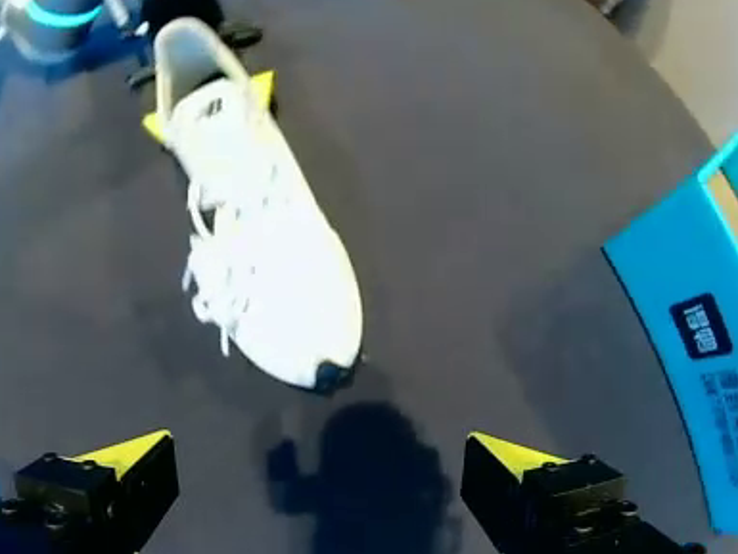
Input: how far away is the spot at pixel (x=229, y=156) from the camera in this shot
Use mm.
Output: 240
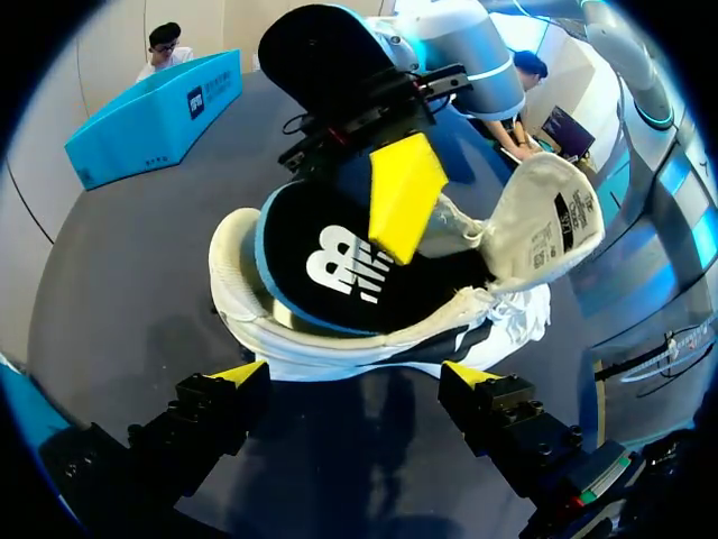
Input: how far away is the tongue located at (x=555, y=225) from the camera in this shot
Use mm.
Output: 88
